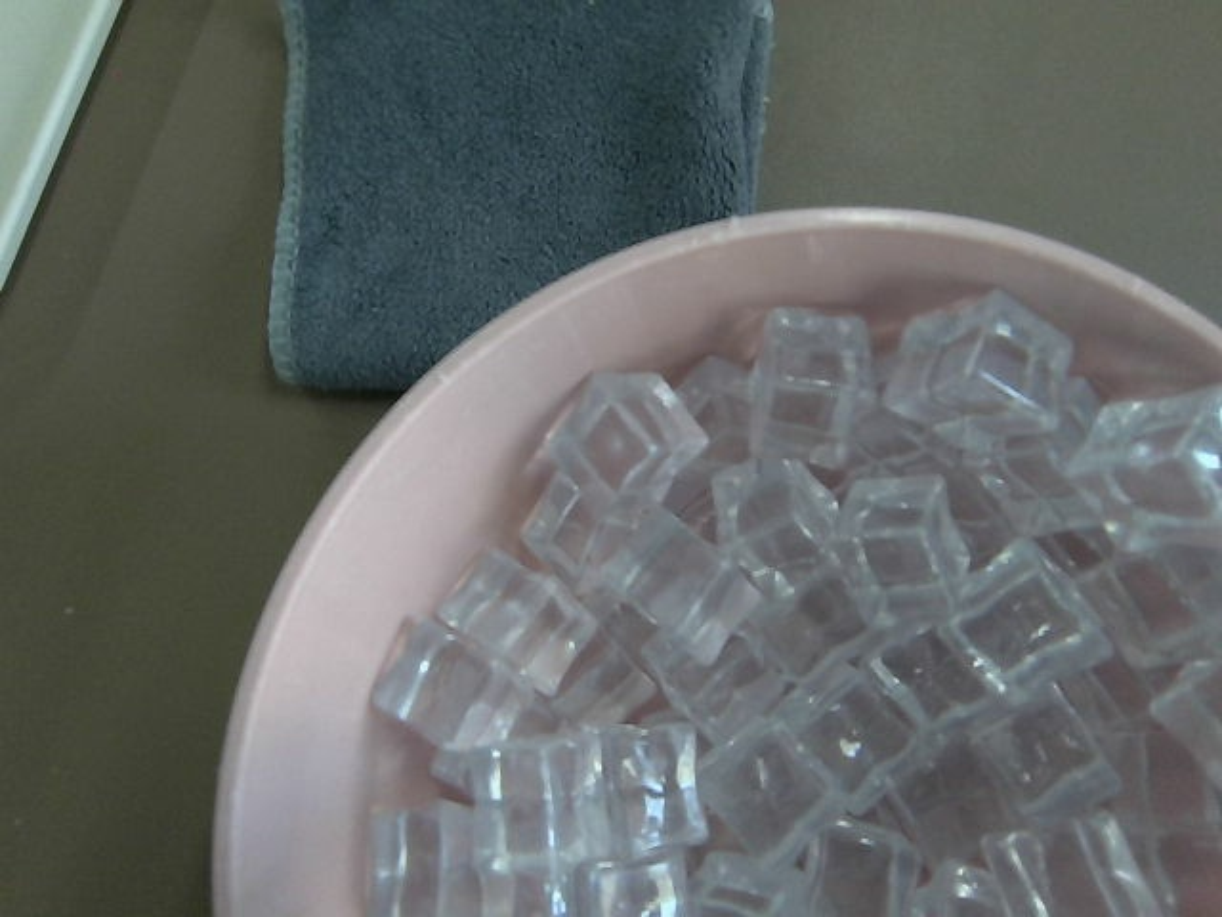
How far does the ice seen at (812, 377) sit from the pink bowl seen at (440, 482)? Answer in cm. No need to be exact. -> ~8 cm.
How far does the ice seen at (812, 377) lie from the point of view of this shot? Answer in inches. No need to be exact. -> ~7 in.
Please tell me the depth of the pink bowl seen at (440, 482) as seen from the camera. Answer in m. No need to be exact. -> ~0.18 m.
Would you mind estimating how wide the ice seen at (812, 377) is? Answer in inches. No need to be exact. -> ~1 in.
